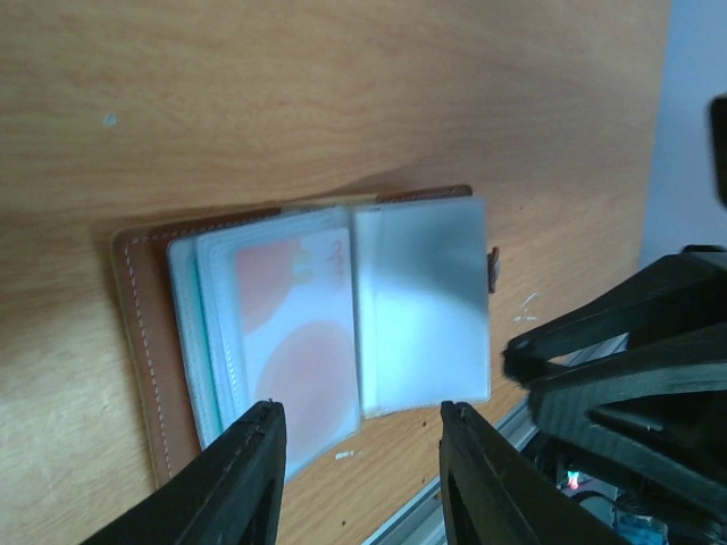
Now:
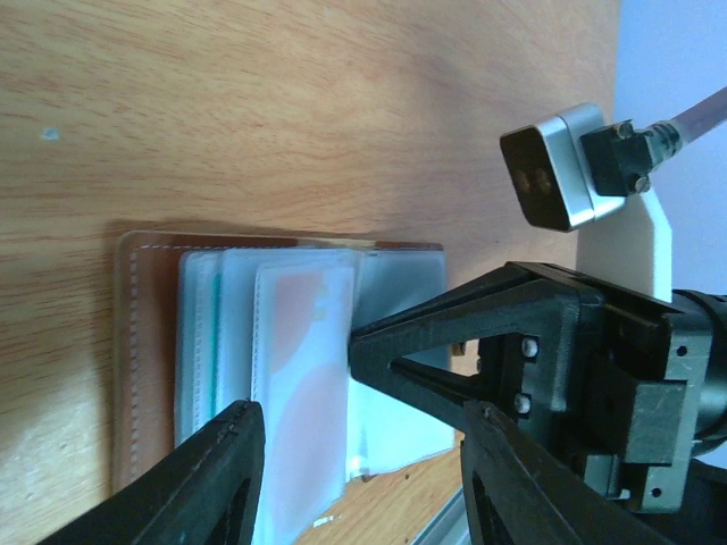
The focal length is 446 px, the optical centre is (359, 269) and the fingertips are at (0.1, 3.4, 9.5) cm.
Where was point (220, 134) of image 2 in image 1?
[249, 113]
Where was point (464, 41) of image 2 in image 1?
[488, 8]
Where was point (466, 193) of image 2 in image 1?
[488, 160]
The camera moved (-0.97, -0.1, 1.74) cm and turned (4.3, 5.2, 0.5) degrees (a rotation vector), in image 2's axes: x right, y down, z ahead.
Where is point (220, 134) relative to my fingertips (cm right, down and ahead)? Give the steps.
In image 1: (249, 113)
Lens distortion: small
Without the rotation = (249, 113) rotated by (-4.3, -5.2, -0.5) degrees = (207, 147)
Disparity in x = 207 - 220 = -13 px
Pixels from centre = 207 - 359 = -152 px
Depth = (focal length * move right - pixels from centre * move ahead) / disparity = (446 * (-0.97) - (-152) * 1.74) / (-13) = (-432.62 - (-264.48)) / (-13) = -168.14 / (-13) = 12.9 cm
Right of the camera = (x - centre x) * depth / focal length = (220 - 359) * 12.9 / 446 = -4.0 cm
Down from the camera = (y - centre y) * depth / focal length = (134 - 269) * 12.9 / 446 = -3.9 cm
From the fingertips = (right, down, depth) - fingertips = (-4.0, -3.9, 12.9) - (0.1, 3.4, 9.5) = (-4.1, -7.3, 3.4) cm
Between the fingers? no
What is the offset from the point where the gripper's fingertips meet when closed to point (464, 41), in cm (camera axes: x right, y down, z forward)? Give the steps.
In image 1: (488, 8)
Lens distortion: small
Without the rotation = (488, 8) rotated by (-4.3, -5.2, -0.5) degrees = (439, 55)
Disparity in x = 439 - 464 = -25 px
Pixels from centre = 439 - 359 = 80 px
Depth = (focal length * move right - pixels from centre * move ahead) / disparity = (446 * (-0.97) - 80 * 1.74) / (-25) = (-432.62 - 139.2) / (-25) = -571.82 / (-25) = 22.9 cm
Right of the camera = (x - centre x) * depth / focal length = (464 - 359) * 22.9 / 446 = 5.4 cm
Down from the camera = (y - centre y) * depth / focal length = (41 - 269) * 22.9 / 446 = -11.7 cm
From the fingertips = (right, down, depth) - fingertips = (5.4, -11.7, 22.9) - (0.1, 3.4, 9.5) = (5.3, -15.1, 13.4) cm
Between the fingers? no
